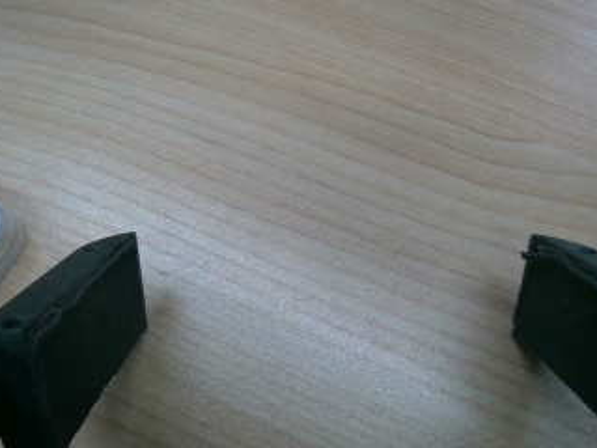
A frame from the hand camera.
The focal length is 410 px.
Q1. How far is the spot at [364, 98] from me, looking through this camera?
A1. The spot at [364, 98] sits about 13.0 cm away.

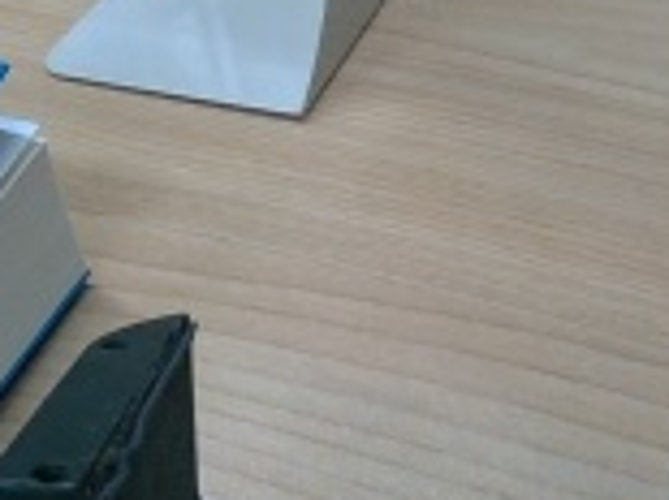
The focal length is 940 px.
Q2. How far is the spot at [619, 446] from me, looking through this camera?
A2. The spot at [619, 446] sits about 16.8 cm away.

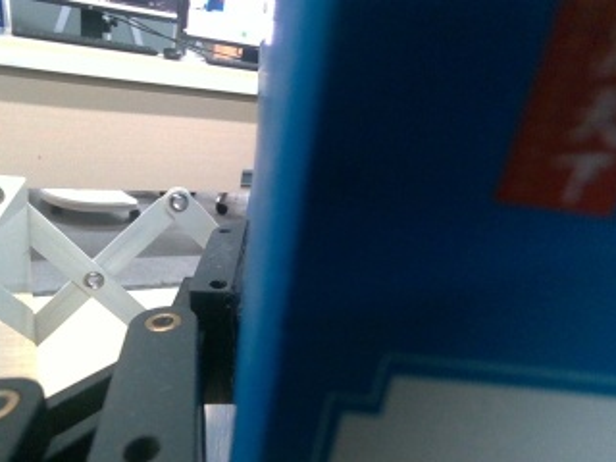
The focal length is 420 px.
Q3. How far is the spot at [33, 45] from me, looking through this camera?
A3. The spot at [33, 45] sits about 115.5 cm away.

